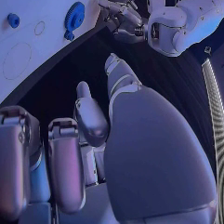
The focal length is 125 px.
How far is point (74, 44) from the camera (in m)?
0.376
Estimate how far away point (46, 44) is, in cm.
23.0
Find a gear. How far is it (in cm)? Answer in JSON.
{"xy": [73, 17], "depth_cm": 24.4}
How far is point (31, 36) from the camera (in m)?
0.174
